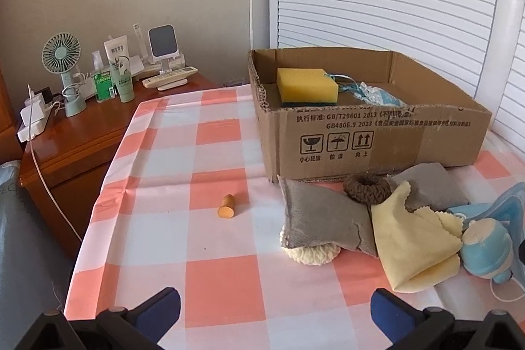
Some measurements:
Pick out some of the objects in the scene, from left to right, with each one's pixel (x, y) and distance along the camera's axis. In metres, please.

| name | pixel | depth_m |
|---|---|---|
| white power strip | [37, 127] | 0.502 |
| green desk fan | [61, 53] | 0.477 |
| green tube | [122, 81] | 0.548 |
| small orange cork | [226, 209] | 0.248 |
| yellow sponge | [296, 86] | 0.335 |
| gray cloth pouch | [315, 215] | 0.215 |
| brown hair scrunchie | [368, 189] | 0.240 |
| blue face mask | [375, 95] | 0.338 |
| yellow cloth | [418, 250] | 0.188 |
| gray cloth pouch | [432, 186] | 0.250 |
| cardboard box | [439, 122] | 0.249 |

